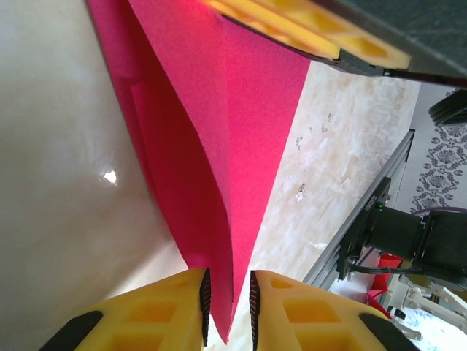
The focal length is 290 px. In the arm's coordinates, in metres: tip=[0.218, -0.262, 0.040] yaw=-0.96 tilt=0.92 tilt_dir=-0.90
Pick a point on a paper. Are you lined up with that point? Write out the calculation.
Paper: at (208, 91)
Spot straight below the gripper: (200, 265)
Gap right in the picture ≈ 0.009 m
Gap up in the picture ≈ 0.058 m
Picture right, in the arm's axes = (cos(yaw), sin(yaw)) = (cos(-0.96), sin(-0.96)) = (0.574, -0.819)
Picture up, in the arm's axes = (-sin(yaw), cos(yaw)) = (0.819, 0.574)
Move = gap right × picture right + gap up × picture up = 0.009 × (0.574, -0.819) + 0.058 × (0.819, 0.574) = (0.053, 0.026) m
Target = tip + move = (0.218, -0.262) + (0.053, 0.026) = (0.271, -0.236) m
Distance to move = √(0.053² + 0.026²) = 0.059 m
Lined up (within 0.02 m)? 0.059 ≥ 0.02, so no
